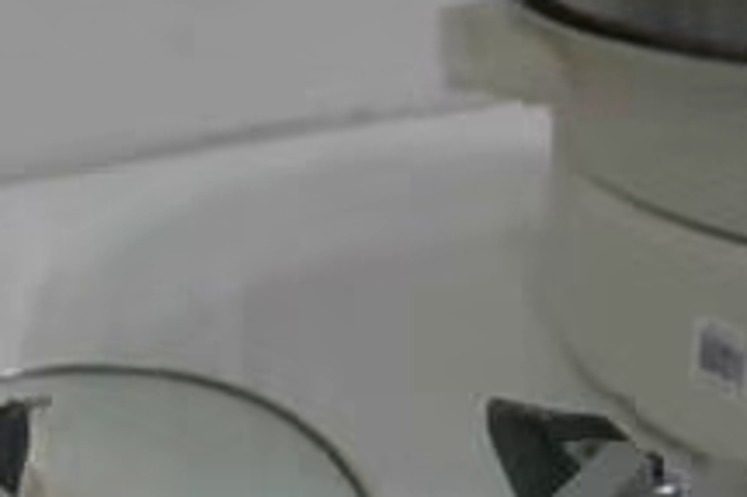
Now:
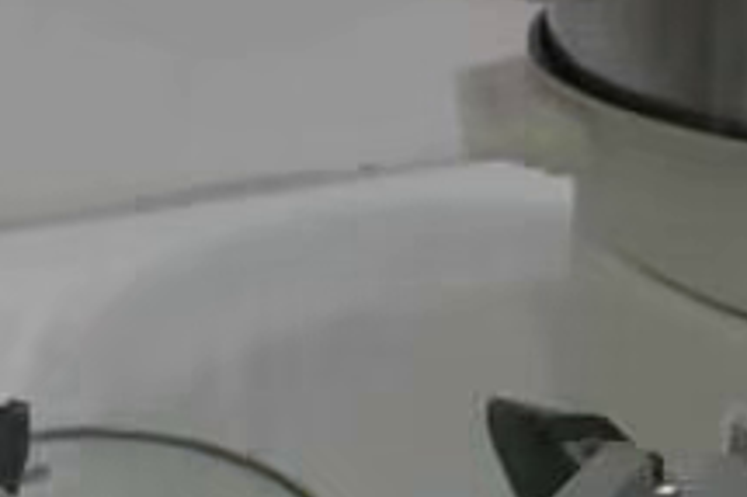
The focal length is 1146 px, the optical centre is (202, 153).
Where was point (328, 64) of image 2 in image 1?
[315, 13]
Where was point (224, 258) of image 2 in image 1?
[216, 204]
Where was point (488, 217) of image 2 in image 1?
[473, 159]
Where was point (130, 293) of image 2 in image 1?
[125, 239]
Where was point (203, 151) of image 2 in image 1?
[194, 101]
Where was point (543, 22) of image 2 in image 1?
out of view
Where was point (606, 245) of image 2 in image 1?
[583, 169]
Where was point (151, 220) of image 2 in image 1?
[144, 170]
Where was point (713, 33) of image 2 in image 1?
out of view
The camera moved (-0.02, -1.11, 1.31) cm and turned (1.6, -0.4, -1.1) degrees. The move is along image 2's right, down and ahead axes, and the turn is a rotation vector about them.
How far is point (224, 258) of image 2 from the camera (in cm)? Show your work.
In image 1: (216, 204)
Lens distortion: small
With the camera's turn undone = (216, 204) rotated by (-1.6, 0.4, 1.1) degrees = (223, 236)
Parallax in y = 236 - 258 = -22 px
Pixels from centre = 236 - 153 = 83 px
Depth = (focal length * move down - pixels from centre * move ahead) / parallax = (1146 * (-1.11) - 83 * 1.31) / (-22) = (-1272.06 - 108.73) / (-22) = -1380.79 / (-22) = 62.8 cm
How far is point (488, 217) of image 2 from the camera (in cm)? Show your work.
In image 1: (473, 159)
Lens distortion: small
With the camera's turn undone = (473, 159) rotated by (-1.6, 0.4, 1.1) degrees = (481, 196)
Parallax in y = 196 - 217 = -21 px
Pixels from centre = 196 - 153 = 43 px
Depth = (focal length * move down - pixels from centre * move ahead) / parallax = (1146 * (-1.11) - 43 * 1.31) / (-21) = (-1272.06 - 56.33) / (-21) = -1328.39 / (-21) = 63.3 cm
